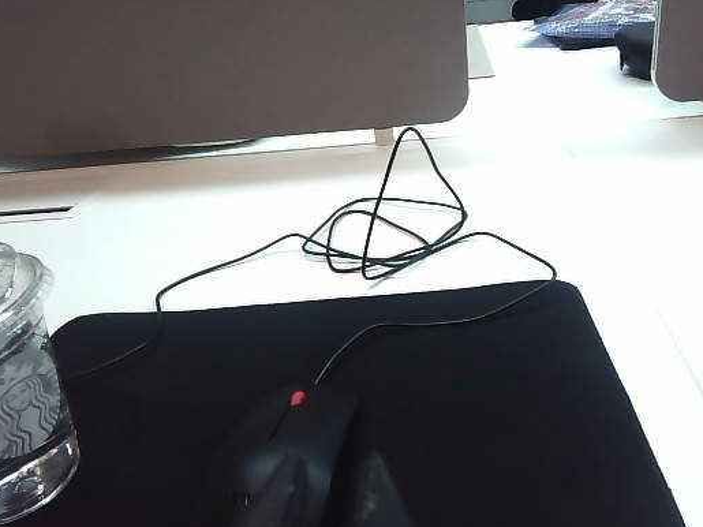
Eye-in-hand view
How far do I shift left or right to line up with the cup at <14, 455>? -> left by 16.4 cm
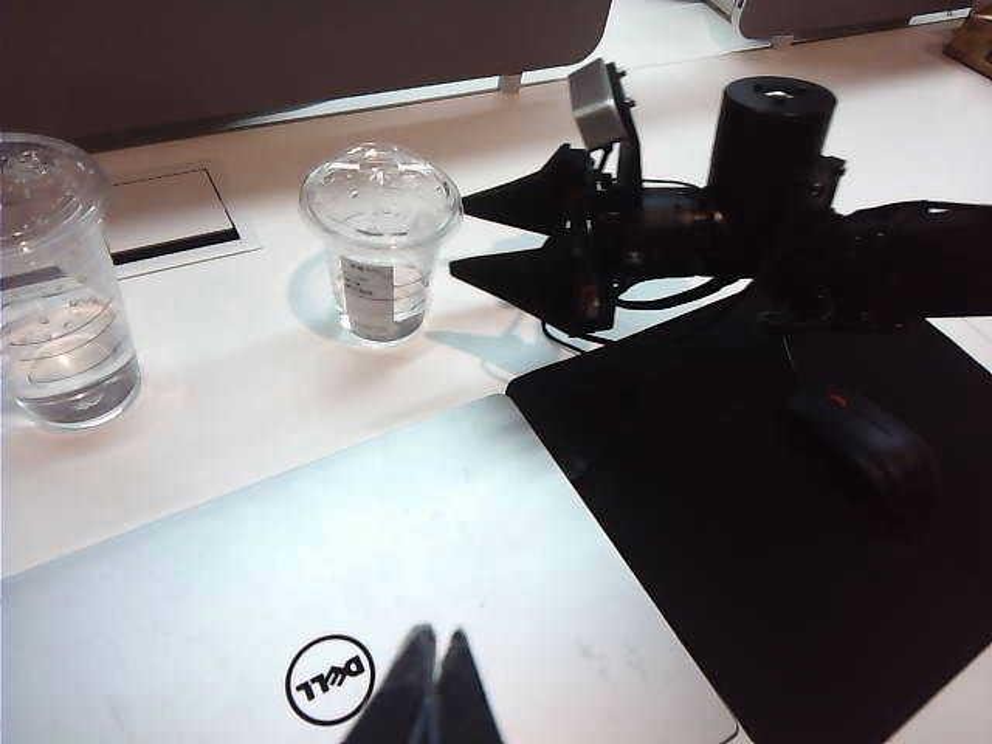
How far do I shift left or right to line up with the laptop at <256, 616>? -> left by 11.5 cm
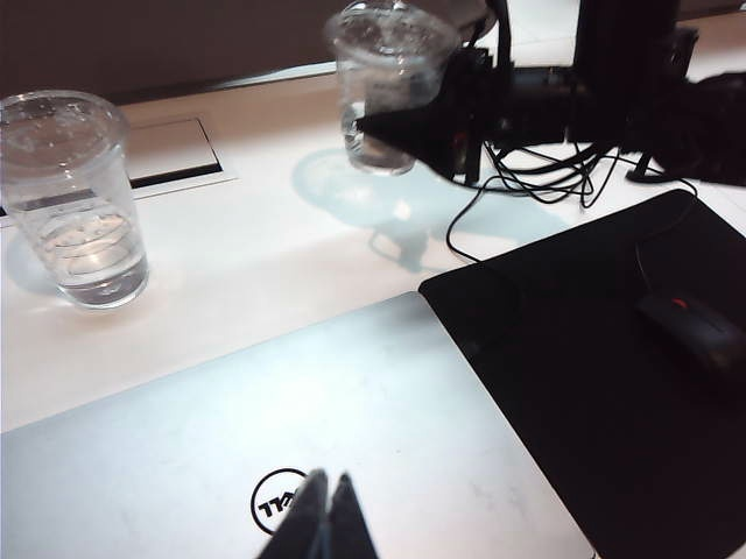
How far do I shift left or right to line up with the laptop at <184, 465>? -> left by 11.8 cm
